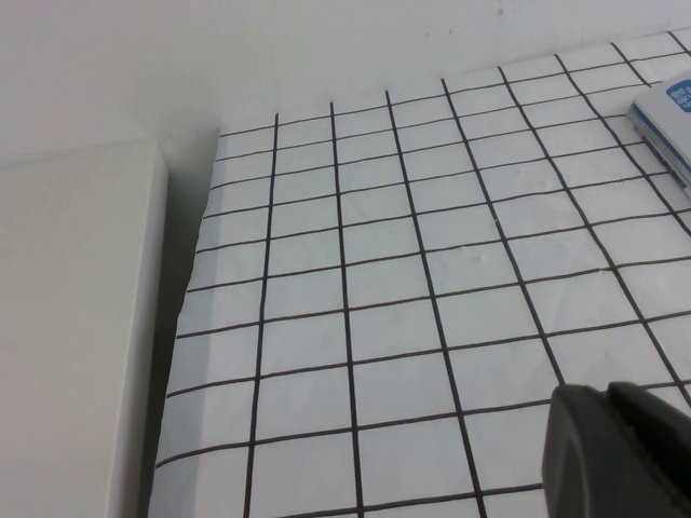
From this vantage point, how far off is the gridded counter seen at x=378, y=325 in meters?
About 0.366 meters
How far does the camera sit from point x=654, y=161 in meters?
About 0.434 meters
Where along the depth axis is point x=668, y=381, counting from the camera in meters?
About 0.299 meters
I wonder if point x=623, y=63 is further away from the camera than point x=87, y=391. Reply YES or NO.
YES
